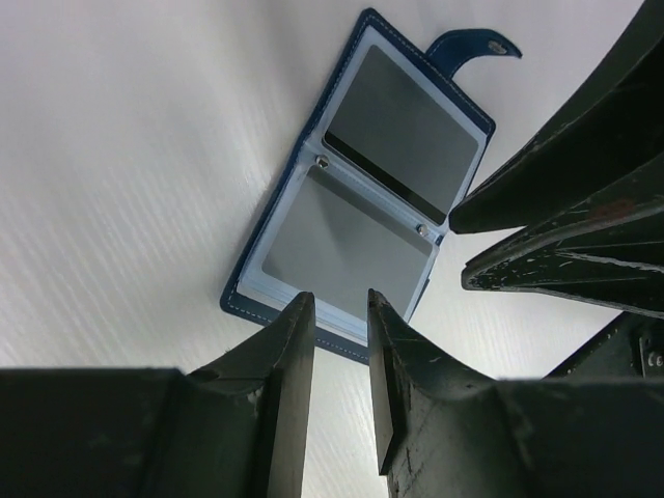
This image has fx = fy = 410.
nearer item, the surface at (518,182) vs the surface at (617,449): the surface at (617,449)
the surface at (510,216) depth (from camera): 7 in
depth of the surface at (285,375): 3 in
